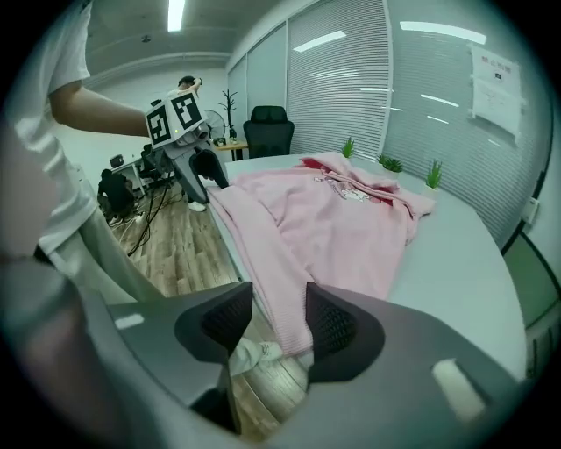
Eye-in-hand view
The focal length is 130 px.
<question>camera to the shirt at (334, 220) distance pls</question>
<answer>0.187 metres.</answer>
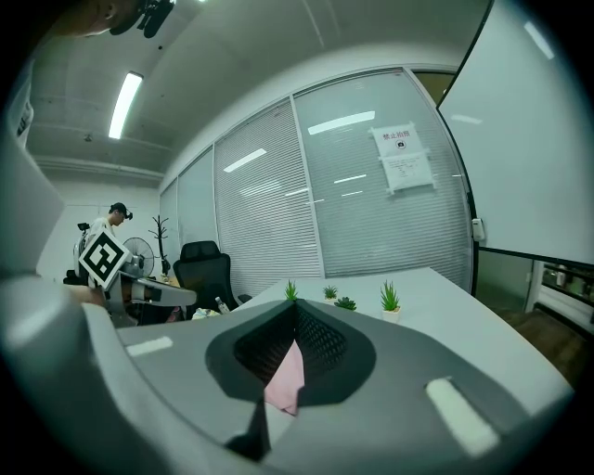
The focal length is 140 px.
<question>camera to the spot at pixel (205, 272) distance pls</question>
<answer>1.105 metres.</answer>
